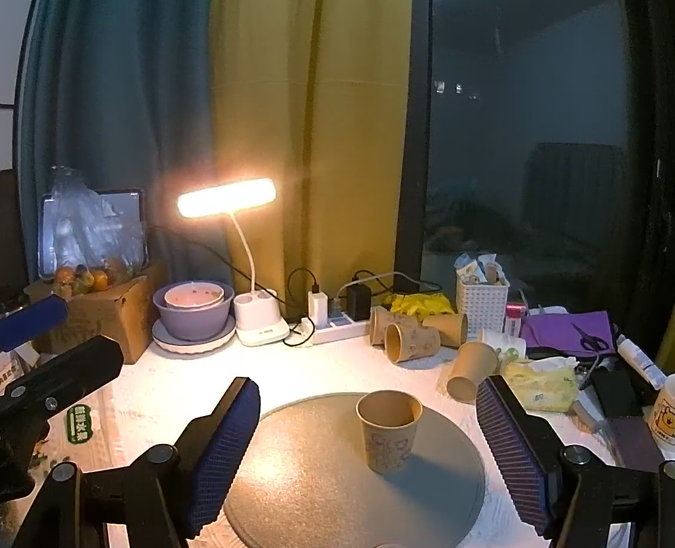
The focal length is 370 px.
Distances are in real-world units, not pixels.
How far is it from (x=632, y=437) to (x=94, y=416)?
0.78 meters

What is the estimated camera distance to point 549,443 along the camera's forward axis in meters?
0.07

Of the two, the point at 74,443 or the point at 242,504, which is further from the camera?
the point at 74,443

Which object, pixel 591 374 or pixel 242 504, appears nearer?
pixel 242 504

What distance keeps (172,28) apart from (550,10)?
0.98 meters

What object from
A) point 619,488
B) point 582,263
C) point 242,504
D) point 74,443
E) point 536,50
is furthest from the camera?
point 582,263

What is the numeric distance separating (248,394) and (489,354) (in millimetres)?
506

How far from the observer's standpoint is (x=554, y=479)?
2.41 inches

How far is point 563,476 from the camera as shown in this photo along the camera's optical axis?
0.204 ft

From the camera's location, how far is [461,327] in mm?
644

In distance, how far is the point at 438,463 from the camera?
1.285ft

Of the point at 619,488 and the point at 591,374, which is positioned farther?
the point at 591,374

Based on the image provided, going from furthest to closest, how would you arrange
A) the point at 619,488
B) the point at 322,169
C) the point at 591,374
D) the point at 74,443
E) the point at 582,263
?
the point at 582,263
the point at 322,169
the point at 591,374
the point at 74,443
the point at 619,488

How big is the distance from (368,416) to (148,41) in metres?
0.79

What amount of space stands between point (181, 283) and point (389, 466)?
0.57 m

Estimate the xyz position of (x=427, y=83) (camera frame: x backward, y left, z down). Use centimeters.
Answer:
(-69.1, -18.4, -41.0)

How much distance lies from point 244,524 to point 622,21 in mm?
1619

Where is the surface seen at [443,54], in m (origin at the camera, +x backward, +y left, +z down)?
(-0.696, -0.228, -0.498)

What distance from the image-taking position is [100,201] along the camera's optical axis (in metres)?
0.61

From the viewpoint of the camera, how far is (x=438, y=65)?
2.297ft

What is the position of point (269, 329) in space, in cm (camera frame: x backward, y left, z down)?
(-72.2, 13.7, 11.1)

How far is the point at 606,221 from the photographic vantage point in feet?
3.18

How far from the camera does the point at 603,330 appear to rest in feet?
1.92
